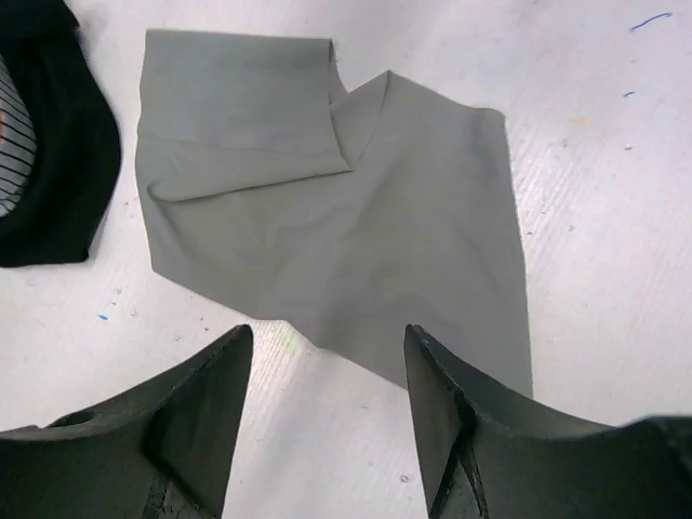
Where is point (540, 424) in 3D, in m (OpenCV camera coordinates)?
(0.030, 0.026, 0.067)

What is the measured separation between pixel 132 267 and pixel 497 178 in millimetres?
222

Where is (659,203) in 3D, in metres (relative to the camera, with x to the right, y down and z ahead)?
(0.177, -0.034, 0.240)

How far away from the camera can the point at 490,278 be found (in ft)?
0.795

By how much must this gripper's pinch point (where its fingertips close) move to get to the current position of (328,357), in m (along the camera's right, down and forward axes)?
(-0.006, 0.030, 0.096)

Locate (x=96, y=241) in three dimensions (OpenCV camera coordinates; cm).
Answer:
(-15.4, -1.3, 25.2)

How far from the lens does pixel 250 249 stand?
0.248 meters

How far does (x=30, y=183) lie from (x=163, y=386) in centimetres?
20.7

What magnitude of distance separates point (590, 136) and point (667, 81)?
5.5 centimetres

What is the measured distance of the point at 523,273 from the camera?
0.242m

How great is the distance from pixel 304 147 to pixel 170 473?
20.2 centimetres

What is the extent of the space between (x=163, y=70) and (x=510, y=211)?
0.224m

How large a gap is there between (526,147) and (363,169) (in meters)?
0.095

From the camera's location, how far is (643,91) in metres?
0.243

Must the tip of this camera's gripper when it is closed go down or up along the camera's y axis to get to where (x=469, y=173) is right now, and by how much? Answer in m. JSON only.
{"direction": "up", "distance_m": 0.076}

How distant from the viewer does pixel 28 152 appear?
222 millimetres

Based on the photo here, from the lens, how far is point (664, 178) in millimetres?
241

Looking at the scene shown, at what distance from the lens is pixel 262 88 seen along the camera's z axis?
0.823 feet

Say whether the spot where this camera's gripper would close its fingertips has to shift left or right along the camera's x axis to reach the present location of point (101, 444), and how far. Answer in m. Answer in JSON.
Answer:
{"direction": "left", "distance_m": 0.026}

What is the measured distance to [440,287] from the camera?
243 millimetres

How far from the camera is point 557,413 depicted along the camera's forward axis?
7.6 cm

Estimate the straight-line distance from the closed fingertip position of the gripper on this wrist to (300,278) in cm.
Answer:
10.2
